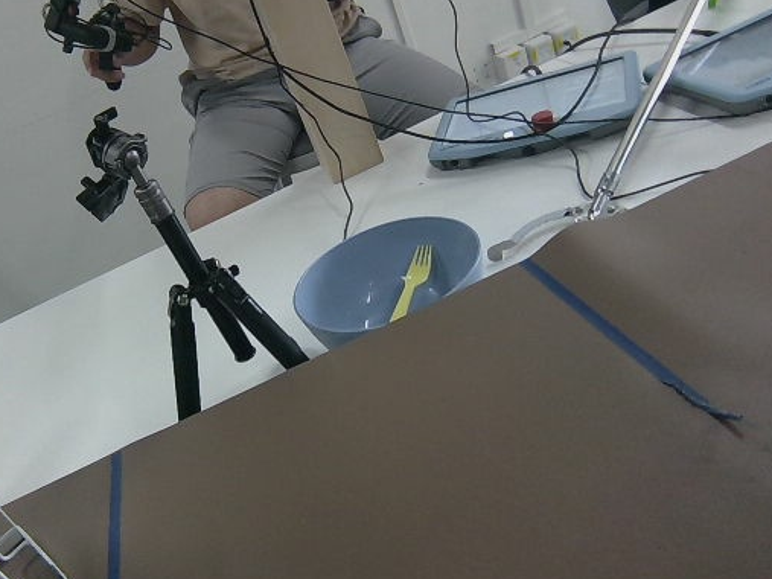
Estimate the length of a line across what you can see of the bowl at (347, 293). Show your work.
Actual span ≈ 19.4 cm
Opposite edges: (297, 312), (476, 233)
Apparent span = sqrt((476 - 297)^2 + (312 - 233)^2) = 196 px
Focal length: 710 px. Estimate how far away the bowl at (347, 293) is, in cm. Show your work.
Depth = focal length * actual span / apparent span = 710 * 19.4 / 196 = 70.3 cm
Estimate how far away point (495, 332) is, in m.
0.555
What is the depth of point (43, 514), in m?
0.599
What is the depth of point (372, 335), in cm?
61.7
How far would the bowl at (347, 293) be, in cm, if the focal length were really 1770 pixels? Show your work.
Depth = focal length * actual span / apparent span = 1770 * 19.4 / 196 = 175.2 cm
